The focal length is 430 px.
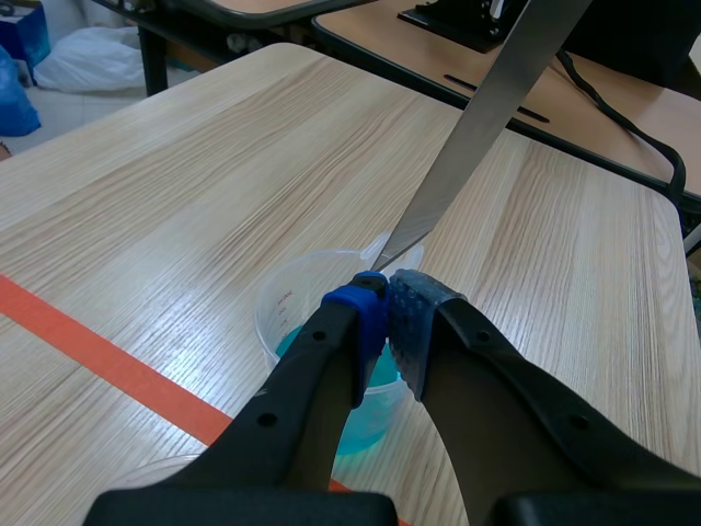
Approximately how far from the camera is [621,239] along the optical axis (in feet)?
1.554

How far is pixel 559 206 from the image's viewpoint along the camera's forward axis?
49.4 cm

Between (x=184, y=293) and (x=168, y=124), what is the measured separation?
23.4 cm

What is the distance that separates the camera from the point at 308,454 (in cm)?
6.9

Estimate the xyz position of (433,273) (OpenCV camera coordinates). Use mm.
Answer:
(69, 1, 377)

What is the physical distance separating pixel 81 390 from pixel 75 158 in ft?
0.789

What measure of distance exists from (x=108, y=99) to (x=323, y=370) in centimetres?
226.4

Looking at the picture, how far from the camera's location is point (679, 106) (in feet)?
2.750

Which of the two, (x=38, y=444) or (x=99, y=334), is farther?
(x=99, y=334)

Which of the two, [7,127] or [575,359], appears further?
[7,127]

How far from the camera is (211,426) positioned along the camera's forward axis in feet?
0.826

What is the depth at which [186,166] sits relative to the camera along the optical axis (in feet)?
1.352

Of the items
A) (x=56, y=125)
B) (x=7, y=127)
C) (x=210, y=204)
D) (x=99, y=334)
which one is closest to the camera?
(x=99, y=334)

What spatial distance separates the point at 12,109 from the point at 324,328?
2042 mm

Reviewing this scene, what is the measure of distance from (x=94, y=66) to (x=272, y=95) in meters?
1.790

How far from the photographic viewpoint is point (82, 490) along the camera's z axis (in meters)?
0.219

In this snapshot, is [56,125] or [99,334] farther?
[56,125]

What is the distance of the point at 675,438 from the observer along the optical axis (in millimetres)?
310

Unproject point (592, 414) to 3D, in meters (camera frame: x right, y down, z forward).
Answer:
(0.037, 0.022, 0.067)

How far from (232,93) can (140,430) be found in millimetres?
418

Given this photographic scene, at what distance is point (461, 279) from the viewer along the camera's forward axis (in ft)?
1.241

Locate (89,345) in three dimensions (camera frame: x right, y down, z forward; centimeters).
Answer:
(-16.8, 4.7, 27.1)

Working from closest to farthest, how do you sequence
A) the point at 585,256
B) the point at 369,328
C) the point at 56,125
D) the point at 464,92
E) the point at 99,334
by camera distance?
the point at 369,328
the point at 99,334
the point at 585,256
the point at 464,92
the point at 56,125
